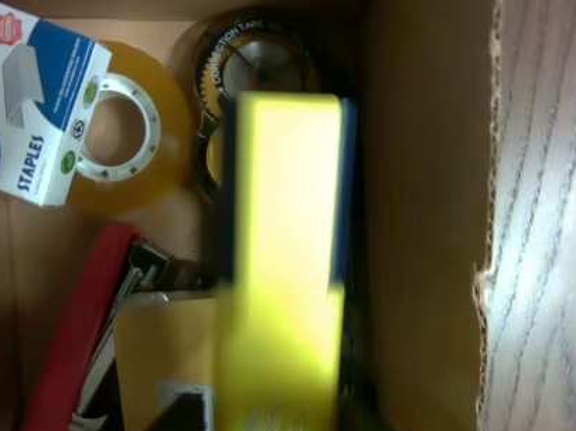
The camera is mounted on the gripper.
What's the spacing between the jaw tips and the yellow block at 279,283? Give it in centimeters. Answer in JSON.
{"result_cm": 3.5}

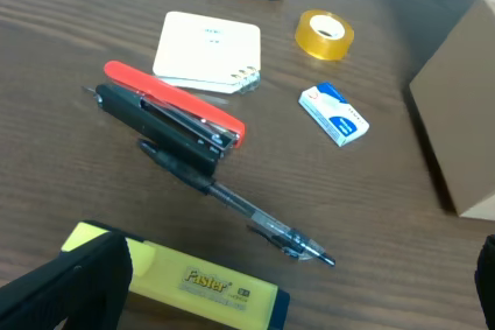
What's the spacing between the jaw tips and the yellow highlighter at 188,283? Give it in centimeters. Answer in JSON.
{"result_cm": 12.0}

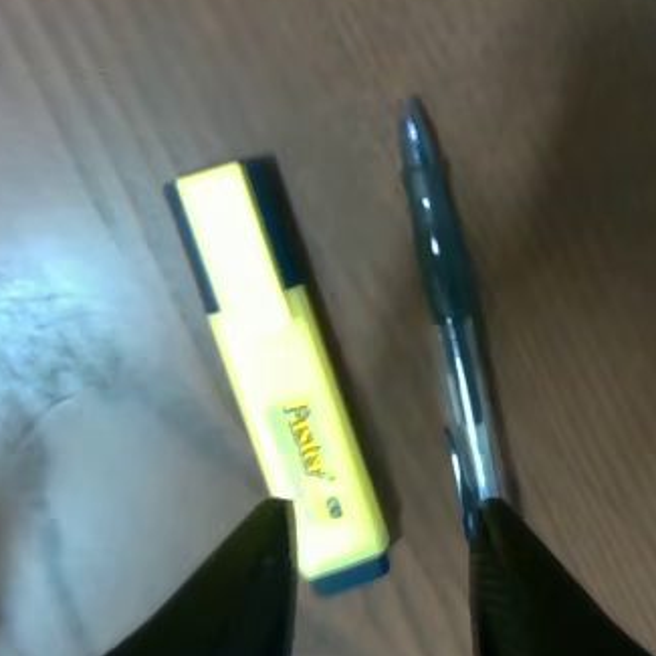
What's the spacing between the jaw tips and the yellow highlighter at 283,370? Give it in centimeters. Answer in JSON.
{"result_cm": 7.4}

